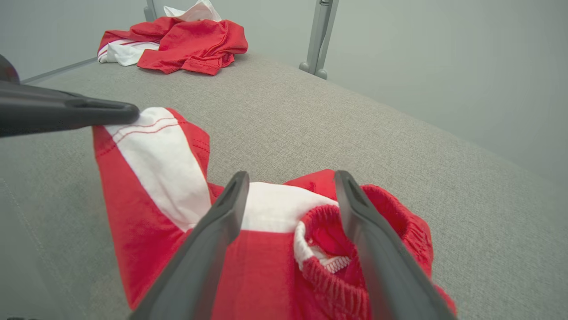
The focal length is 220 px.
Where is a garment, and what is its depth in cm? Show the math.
Pixel: (202, 43)
Endpoints: (101, 41), (247, 49)
Size in pixels = √((247 − 101)² + (49 − 41)²) = 146 px
Physical size ≈ 27.0 cm
Depth = focal length × physical size / size in pixels = 220 × 27.0 / 146 = 40.7 cm
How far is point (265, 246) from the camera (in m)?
0.125
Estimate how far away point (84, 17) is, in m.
0.851
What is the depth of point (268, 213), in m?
0.132
